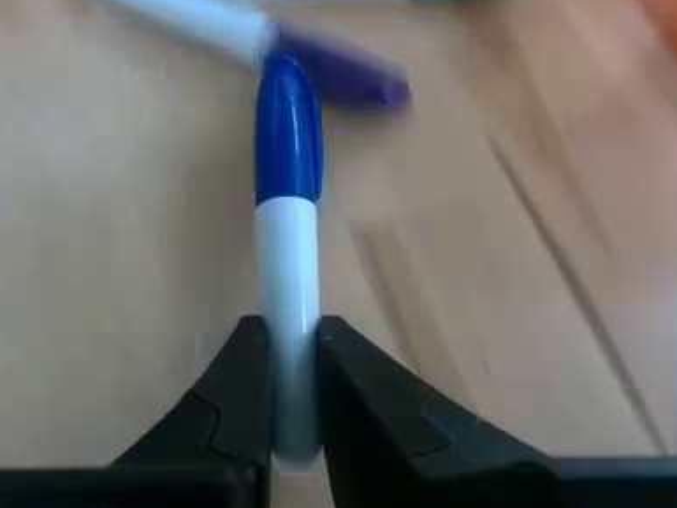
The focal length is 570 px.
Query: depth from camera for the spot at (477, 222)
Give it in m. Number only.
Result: 0.14
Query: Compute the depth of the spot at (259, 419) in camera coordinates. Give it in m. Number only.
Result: 0.07
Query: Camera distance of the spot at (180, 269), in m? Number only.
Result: 0.12
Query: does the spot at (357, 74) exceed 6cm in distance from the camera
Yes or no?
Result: Yes
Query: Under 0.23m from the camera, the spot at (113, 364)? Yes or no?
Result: Yes
